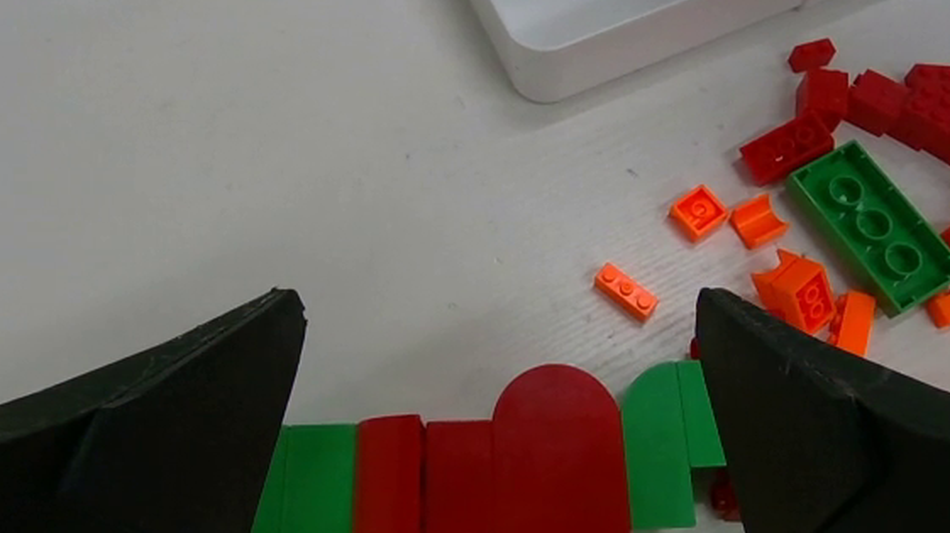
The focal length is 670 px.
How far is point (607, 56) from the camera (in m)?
0.27
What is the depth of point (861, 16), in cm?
29.5
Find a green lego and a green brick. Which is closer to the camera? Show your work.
Green lego: at (701, 432), depth ≈ 19.6 cm
Green brick: at (871, 222), depth ≈ 25.1 cm
Comparison: 19.6 < 25.1
Closer: green lego
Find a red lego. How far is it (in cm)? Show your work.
Pixel: (798, 141)
Opposite edges: (749, 169), (825, 128)
Apparent size = √((825 − 749)² + (169 − 128)²) = 86 px
Physical size ≈ 3.3 cm
Distance from the camera = focal length × physical size ÷ apparent size = 670 × 3.3 ÷ 86 = 25.7 cm
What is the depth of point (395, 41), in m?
0.30
